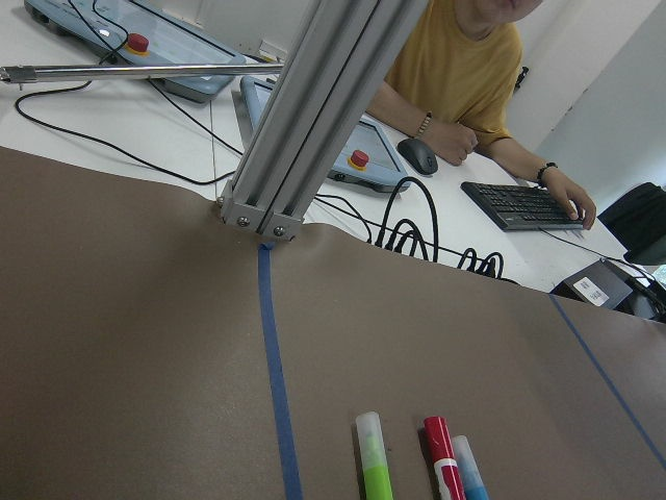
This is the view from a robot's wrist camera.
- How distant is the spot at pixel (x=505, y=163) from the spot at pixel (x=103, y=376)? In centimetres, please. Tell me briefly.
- Estimated: 130.0 centimetres.
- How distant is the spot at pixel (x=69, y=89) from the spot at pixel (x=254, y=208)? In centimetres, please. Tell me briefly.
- Estimated: 40.8 centimetres.
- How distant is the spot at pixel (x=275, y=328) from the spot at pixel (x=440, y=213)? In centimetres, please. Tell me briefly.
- Estimated: 63.7 centimetres.
